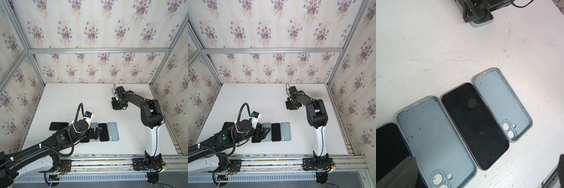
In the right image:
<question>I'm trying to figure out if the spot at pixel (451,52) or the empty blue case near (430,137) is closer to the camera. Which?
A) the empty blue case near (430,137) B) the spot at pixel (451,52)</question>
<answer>A)</answer>
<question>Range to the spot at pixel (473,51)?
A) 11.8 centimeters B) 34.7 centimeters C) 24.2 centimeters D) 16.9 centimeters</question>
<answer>B)</answer>
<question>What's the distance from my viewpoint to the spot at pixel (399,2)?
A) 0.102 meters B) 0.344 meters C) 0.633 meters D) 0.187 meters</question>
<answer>B)</answer>
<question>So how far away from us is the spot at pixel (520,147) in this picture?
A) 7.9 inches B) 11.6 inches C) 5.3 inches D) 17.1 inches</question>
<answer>B)</answer>
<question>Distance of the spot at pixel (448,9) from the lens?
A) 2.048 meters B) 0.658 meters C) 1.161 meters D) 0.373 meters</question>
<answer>D)</answer>
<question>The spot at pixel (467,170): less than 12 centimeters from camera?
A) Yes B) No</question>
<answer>B)</answer>
